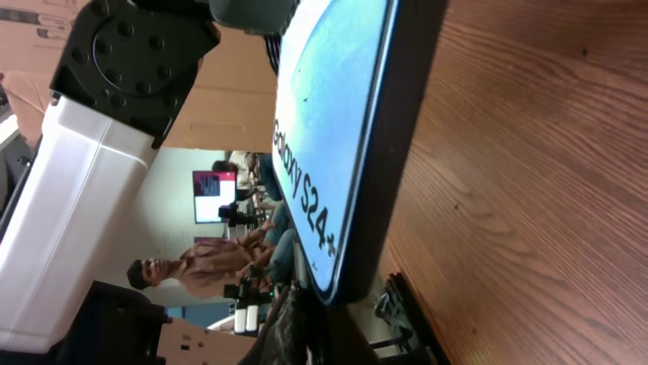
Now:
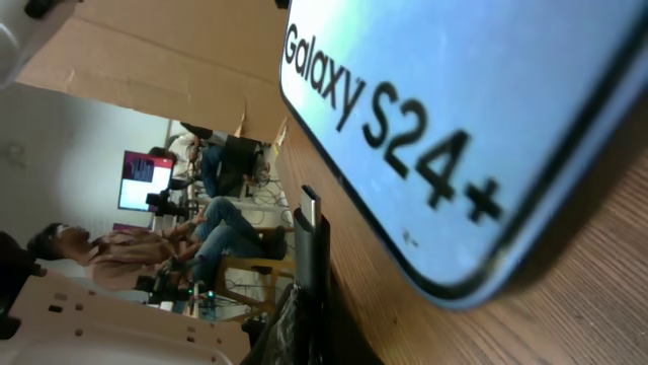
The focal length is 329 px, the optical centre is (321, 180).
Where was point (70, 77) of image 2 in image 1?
hidden
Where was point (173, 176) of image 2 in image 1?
[238, 187]
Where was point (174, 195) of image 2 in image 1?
[242, 205]
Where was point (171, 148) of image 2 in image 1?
[231, 159]
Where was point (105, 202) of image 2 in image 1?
[184, 219]
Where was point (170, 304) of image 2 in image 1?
[256, 308]
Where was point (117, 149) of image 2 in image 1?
[186, 171]
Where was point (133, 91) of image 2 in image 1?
[196, 133]
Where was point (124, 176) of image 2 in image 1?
[195, 194]
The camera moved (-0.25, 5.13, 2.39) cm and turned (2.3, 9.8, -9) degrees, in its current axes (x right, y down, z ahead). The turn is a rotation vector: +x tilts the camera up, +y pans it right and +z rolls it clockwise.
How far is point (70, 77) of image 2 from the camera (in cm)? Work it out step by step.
Same point in image 1: hidden, so can't triangulate
Estimated depth ≈ 62.9 cm
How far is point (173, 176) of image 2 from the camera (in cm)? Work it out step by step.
Same point in image 1: (238, 187)
Lens distortion: small
Without the rotation = (238, 187) rotated by (-2.3, -9.8, 9) degrees = (174, 183)
Parallax in y = 183 - 176 = 7 px, too small to triangulate
Estimated depth ≈ 271.5 cm
